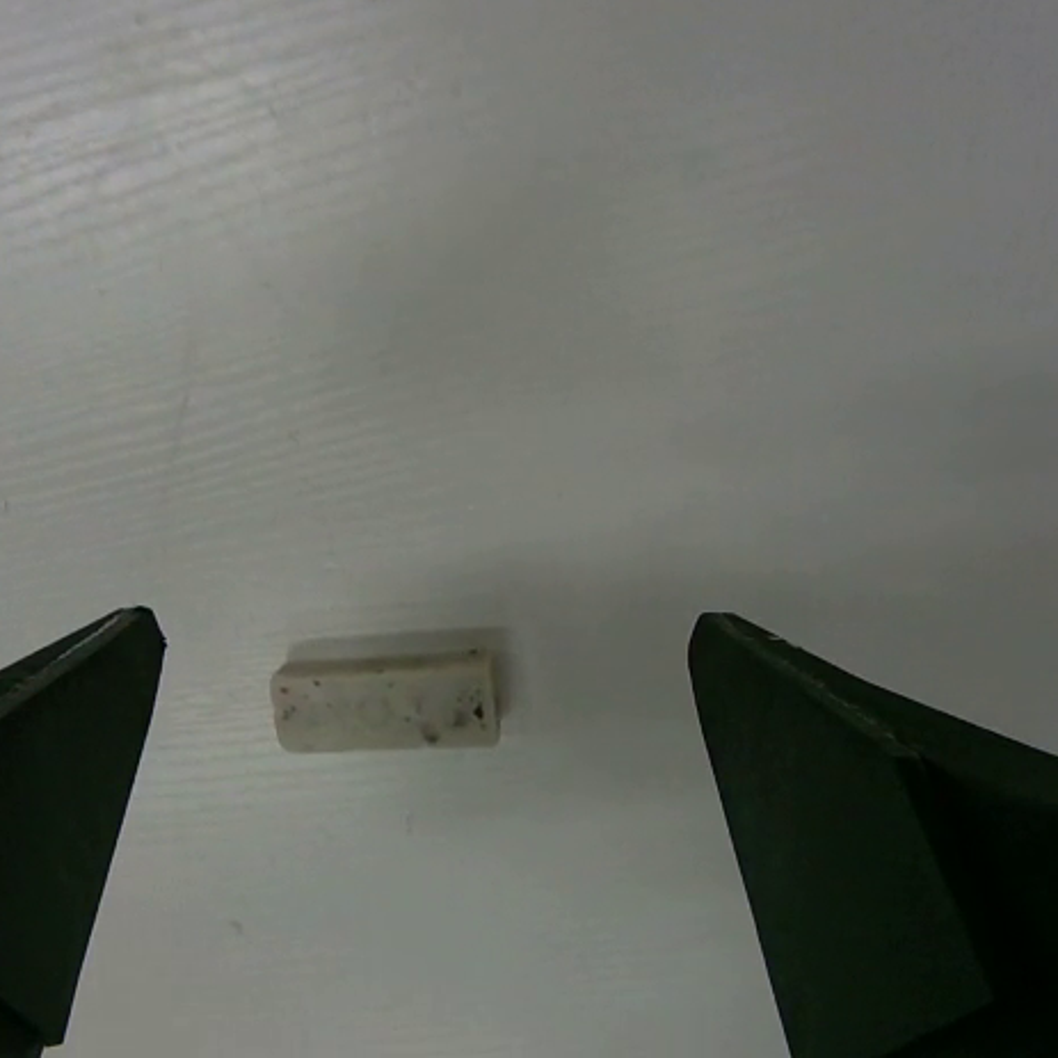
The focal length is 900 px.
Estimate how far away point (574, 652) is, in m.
0.211
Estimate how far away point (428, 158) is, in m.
0.190
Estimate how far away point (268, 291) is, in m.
0.203
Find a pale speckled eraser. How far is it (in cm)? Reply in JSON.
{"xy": [435, 702], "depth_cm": 20.9}
